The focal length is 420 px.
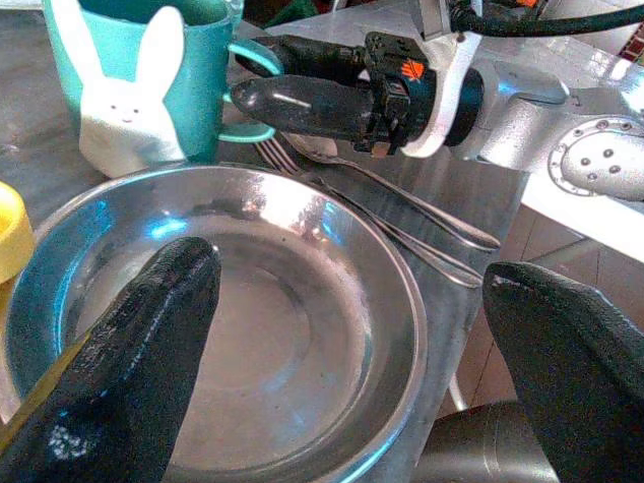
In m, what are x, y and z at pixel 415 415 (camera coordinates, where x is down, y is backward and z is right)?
(0.074, -0.176, 0.040)

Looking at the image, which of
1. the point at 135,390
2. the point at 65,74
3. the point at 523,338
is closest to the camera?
the point at 135,390

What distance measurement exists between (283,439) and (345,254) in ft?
0.325

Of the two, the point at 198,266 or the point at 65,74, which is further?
the point at 65,74

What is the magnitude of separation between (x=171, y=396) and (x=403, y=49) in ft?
0.705

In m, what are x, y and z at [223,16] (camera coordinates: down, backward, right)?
(-0.117, -0.214, -0.051)

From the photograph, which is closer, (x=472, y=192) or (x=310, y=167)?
(x=310, y=167)

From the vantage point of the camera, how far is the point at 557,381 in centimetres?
7.3

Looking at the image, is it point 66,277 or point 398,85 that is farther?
point 398,85

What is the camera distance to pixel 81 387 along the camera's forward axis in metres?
0.056

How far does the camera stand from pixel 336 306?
0.203 metres

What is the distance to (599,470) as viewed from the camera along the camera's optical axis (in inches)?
2.50

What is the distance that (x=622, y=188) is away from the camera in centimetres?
24.5

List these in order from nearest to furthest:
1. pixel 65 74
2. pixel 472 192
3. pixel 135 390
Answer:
pixel 135 390
pixel 65 74
pixel 472 192

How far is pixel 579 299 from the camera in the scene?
0.075m

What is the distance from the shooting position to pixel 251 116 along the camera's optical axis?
20.9 cm

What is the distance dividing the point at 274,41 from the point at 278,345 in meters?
0.166

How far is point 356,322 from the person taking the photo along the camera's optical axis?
0.199m

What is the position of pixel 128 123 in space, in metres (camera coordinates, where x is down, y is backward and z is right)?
(-0.057, -0.199, -0.094)

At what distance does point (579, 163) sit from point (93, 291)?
0.873 ft

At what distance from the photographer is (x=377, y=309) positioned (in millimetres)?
203

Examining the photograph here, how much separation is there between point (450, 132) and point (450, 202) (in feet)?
0.237

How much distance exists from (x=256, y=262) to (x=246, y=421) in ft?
0.257
